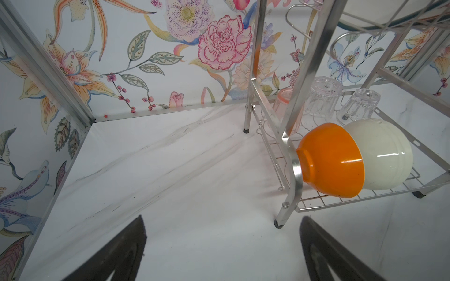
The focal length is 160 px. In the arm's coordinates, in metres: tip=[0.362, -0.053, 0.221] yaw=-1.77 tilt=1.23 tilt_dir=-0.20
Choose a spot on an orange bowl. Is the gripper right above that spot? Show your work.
Orange bowl: at (330, 158)
Spot straight below the gripper: (221, 271)
Error right in the picture ≈ 0.160 m
Error up in the picture ≈ 0.107 m
Picture right, in the arm's axes = (cos(yaw), sin(yaw)) = (cos(-1.77), sin(-1.77)) = (-0.198, -0.980)
Picture up, in the arm's axes = (-sin(yaw), cos(yaw)) = (0.980, -0.198)
Move = error right · picture right + error up · picture up = 0.160 · (-0.198, -0.980) + 0.107 · (0.980, -0.198) = (0.073, -0.178) m
Goal = tip + move = (0.362, -0.053) + (0.073, -0.178) = (0.435, -0.231) m
Distance to move = √(0.073² + (-0.178)²) = 0.192 m
Lined up (within 0.02 m)? 0.192 ≥ 0.02, so no
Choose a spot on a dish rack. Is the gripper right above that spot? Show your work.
Dish rack: at (297, 202)
Spot straight below the gripper: (221, 271)
Error right in the picture ≈ 0.108 m
Error up in the picture ≈ 0.062 m
Picture right, in the arm's axes = (cos(yaw), sin(yaw)) = (cos(-1.77), sin(-1.77)) = (-0.198, -0.980)
Picture up, in the arm's axes = (-sin(yaw), cos(yaw)) = (0.980, -0.198)
Move = error right · picture right + error up · picture up = 0.108 · (-0.198, -0.980) + 0.062 · (0.980, -0.198) = (0.039, -0.118) m
Goal = tip + move = (0.362, -0.053) + (0.039, -0.118) = (0.401, -0.171) m
Distance to move = √(0.039² + (-0.118)²) = 0.124 m
Lined up (within 0.02 m)? 0.124 ≥ 0.02, so no
